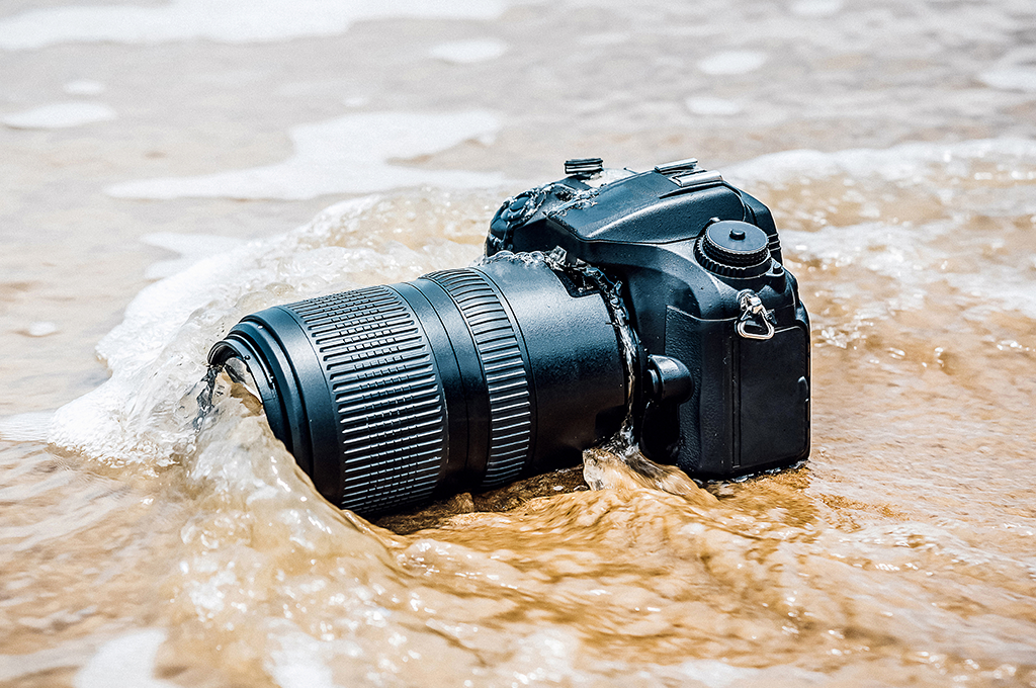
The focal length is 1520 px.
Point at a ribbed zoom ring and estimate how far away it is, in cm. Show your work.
Position in the image: (380, 396)
Edges: (355, 290), (405, 504)
Apparent span = √((405 − 355)² + (504 − 290)²) = 220 px
Actual span ≈ 7.5 cm
Distance = focal length × actual span / apparent span = 1520 × 7.5 / 220 = 51.8 cm
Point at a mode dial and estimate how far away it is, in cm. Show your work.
Position in the image: (734, 249)
Edges: (696, 244), (769, 255)
Apparent span = √((769 − 696)² + (255 − 244)²) = 74 px
Actual span ≈ 2.6 cm
Distance = focal length × actual span / apparent span = 1520 × 2.6 / 74 = 53.4 cm
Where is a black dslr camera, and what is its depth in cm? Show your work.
Position in the image: (548, 345)
Edges: (266, 403), (796, 295)
Apparent span = √((796 − 266)² + (403 − 295)²) = 541 px
Actual span ≈ 19.3 cm
Distance = focal length × actual span / apparent span = 1520 × 19.3 / 541 = 54.2 cm
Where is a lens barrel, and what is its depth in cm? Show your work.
Position in the image: (435, 382)
Edges: (211, 363), (621, 363)
Apparent span = 621 − 211 = 410 px
Actual span ≈ 14.3 cm
Distance = focal length × actual span / apparent span = 1520 × 14.3 / 410 = 53.0 cm
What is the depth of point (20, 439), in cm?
60.7
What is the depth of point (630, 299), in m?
0.56
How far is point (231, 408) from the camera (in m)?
0.52
